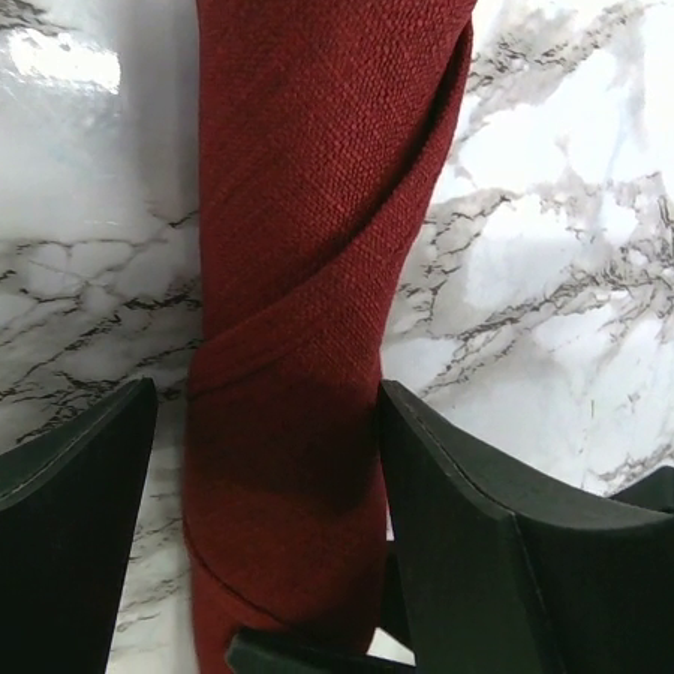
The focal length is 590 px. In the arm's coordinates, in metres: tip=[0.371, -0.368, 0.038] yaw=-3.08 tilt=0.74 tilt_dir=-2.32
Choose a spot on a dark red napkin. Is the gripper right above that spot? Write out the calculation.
Dark red napkin: pixel (336, 56)
Where the gripper would land: (263, 395)
Error right in the picture ≈ 0.005 m
Error up in the picture ≈ 0.078 m
Picture right, in the arm's axes = (cos(yaw), sin(yaw)) = (cos(-3.08), sin(-3.08)) = (-0.998, -0.062)
Picture up, in the arm's axes = (-sin(yaw), cos(yaw)) = (0.062, -0.998)
Move = error right · picture right + error up · picture up = 0.005 · (-0.998, -0.062) + 0.078 · (0.062, -0.998) = (0.000, -0.078) m
Target = tip + move = (0.371, -0.368) + (0.000, -0.078) = (0.371, -0.446) m
Length of the move = √(0.000² + (-0.078)²) = 0.078 m
Lined up (within 0.02 m)? 0.078 ≥ 0.02, so no
